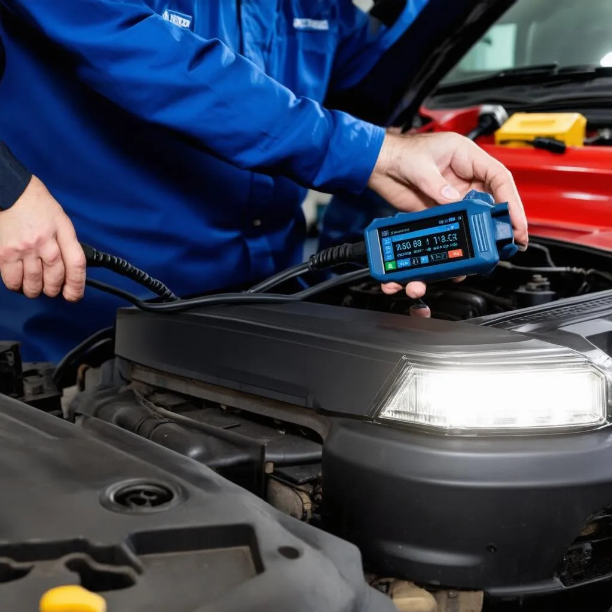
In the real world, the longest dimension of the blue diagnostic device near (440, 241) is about 0.18 m.
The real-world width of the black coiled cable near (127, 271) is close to 0.02 m.
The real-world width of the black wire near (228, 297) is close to 0.01 m.
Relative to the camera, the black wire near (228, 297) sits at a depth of 1.40 m.
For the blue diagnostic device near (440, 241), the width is 0.09 m.
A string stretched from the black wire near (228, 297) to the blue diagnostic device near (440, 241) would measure 0.28 m.
